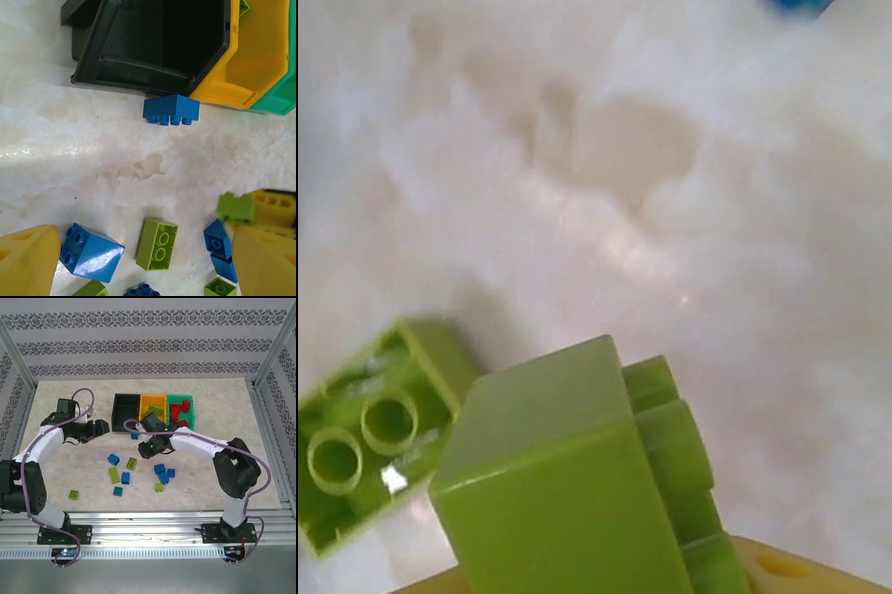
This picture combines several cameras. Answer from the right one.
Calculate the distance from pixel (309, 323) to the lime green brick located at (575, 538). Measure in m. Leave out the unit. 0.133
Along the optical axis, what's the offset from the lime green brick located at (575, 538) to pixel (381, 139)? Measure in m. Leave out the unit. 0.107
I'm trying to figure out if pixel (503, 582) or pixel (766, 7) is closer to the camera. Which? pixel (503, 582)
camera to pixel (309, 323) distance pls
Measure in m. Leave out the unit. 0.172
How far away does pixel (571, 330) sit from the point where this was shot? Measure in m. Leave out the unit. 0.157
